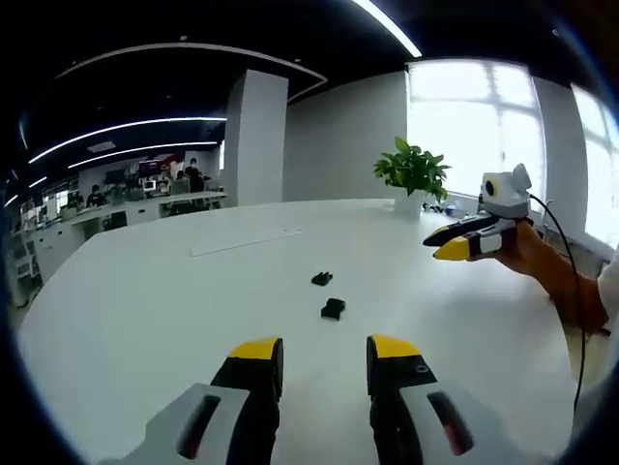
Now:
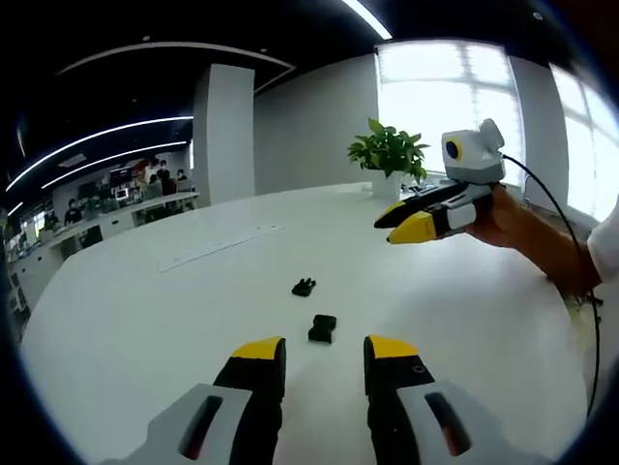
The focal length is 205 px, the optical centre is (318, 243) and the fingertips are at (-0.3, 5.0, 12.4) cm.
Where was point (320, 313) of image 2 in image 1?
[333, 297]
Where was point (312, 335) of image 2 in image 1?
[325, 312]
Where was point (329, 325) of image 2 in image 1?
[339, 307]
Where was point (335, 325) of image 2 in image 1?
[344, 307]
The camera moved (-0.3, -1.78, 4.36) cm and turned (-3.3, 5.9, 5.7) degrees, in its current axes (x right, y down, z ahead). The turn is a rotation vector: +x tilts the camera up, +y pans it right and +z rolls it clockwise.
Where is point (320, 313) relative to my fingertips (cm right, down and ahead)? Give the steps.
In image 1: (333, 297)
Lens distortion: small
With the camera's turn undone = (333, 297) rotated by (3.3, -5.9, -5.7) degrees = (316, 284)
Parallax in y = 284 − 313 = -29 px
Pixels from centre = 284 − 243 = 41 px
Depth = (focal length × move down − pixels from centre × move ahead) / parallax = (205 × (-1.78) − 41 × 4.36) / (-29) = (-364.9 − 178.76) / (-29) = -543.66 / (-29) = 18.7 cm
Right of the camera ≈ 0.2 cm
Down from the camera ≈ 6.7 cm
Offset = (right, down, depth) − fingertips = (0.2, 6.7, 18.7) − (-0.3, 5.0, 12.4) = (0.5, 1.7, 6.3) cm
If I closed now, would that point be between the fingertips? no
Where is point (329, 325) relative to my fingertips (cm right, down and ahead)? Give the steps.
In image 1: (339, 307)
Lens distortion: too large to triangulate
Estimated depth ≈ 16.7 cm
Right of the camera ≈ 1.0 cm
Down from the camera ≈ 7.1 cm
Offset = (right, down, depth) − fingertips = (1.0, 7.1, 16.7) − (-0.3, 5.0, 12.4) = (1.3, 2.1, 4.3) cm
If I closed now, would that point be between the fingertips? no
